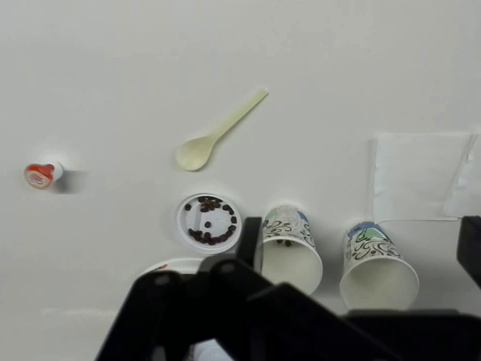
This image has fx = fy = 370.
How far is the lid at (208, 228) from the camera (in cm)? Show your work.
True size: about 8.5 cm
Opposite edges: (208, 193), (208, 253)
Size in pixels = 253 - 193 = 60 px
Distance = focal length * true size / size in pixels = 370 * 8.5 / 60 = 52.4 cm
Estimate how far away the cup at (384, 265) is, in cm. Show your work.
True size: about 7.3 cm
Opposite edges: (343, 264), (411, 266)
Size in pixels = sqrt((411 - 343)^2 + (266 - 264)^2) = 68 px
Distance = focal length * true size / size in pixels = 370 * 7.3 / 68 = 39.7 cm
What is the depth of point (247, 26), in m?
0.416
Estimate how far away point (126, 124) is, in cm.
46.2
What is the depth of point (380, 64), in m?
0.428
